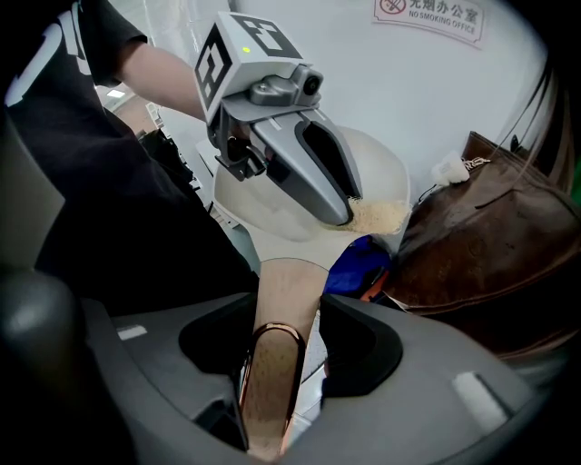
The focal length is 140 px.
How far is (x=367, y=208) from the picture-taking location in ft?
0.321

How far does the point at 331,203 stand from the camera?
97mm

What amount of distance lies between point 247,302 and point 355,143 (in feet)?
1.098

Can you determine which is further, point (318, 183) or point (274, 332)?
point (318, 183)

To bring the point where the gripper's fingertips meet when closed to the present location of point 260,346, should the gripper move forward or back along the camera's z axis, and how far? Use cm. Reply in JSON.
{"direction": "back", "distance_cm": 3.8}

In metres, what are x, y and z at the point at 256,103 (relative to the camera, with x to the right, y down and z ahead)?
(-0.026, -0.089, 0.077)

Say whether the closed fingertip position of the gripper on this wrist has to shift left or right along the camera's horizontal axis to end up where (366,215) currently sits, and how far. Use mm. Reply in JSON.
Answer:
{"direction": "right", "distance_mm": 65}

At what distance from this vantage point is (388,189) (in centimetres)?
19.1

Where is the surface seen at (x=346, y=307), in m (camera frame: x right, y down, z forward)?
(0.030, 0.043, 0.065)

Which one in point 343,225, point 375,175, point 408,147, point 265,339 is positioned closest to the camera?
point 265,339

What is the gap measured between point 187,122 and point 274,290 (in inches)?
30.50

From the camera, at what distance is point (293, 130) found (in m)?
0.091

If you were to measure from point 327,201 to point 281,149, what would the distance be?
4.8 centimetres

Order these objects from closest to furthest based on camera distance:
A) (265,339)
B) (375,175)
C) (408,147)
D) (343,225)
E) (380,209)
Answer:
(265,339), (380,209), (343,225), (375,175), (408,147)

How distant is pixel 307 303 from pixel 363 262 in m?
0.472

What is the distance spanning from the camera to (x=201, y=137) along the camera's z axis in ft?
1.700

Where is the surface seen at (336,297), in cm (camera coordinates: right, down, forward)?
(2.9, 4.6, 8.1)

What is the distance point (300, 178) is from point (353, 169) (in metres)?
0.067

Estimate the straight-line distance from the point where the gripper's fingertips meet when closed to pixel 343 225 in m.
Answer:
0.077

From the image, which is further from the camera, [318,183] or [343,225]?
[343,225]

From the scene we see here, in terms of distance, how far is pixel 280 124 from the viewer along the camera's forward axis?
0.086 meters

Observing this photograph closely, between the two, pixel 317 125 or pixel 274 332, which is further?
pixel 317 125

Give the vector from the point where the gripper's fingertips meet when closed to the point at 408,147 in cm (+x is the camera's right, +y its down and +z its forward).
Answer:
(33.0, -27.6, 17.3)

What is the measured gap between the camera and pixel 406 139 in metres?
0.270

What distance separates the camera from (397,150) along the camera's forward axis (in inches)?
12.19

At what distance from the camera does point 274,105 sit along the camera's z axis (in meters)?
0.085

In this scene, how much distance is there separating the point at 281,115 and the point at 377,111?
1.325ft
